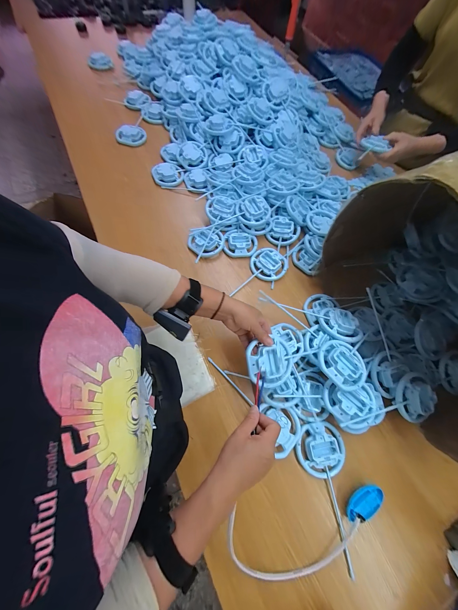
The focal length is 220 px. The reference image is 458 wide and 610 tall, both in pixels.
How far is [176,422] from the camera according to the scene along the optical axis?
0.33 m

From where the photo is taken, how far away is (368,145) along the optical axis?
0.73 m

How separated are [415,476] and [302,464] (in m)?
0.25

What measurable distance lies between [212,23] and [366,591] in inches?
81.46

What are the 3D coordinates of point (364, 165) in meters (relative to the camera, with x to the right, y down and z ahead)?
(0.535, -0.553, 0.856)

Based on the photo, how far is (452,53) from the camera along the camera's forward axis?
2.028 ft

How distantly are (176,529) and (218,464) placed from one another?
0.254 feet

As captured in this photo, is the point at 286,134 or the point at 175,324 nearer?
the point at 175,324

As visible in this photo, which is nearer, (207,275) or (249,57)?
(207,275)

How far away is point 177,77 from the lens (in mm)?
934

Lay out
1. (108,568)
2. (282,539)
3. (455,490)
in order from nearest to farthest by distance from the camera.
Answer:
(108,568) < (282,539) < (455,490)

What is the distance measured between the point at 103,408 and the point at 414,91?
4.066 ft

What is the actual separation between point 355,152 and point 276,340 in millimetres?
914

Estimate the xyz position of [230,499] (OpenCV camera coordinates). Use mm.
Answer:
(2, 248, 275)

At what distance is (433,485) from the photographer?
0.45 m

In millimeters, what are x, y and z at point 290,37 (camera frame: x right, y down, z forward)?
(310, -1352, 1097)

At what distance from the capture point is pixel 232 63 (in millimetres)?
835

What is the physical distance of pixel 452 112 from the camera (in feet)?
2.29

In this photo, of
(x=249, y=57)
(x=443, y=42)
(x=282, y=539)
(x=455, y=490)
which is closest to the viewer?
(x=282, y=539)

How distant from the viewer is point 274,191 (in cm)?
69.7

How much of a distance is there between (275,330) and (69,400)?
0.44 meters

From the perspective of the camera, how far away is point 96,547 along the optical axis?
0.425 ft

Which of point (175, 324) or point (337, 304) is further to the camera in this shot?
point (337, 304)
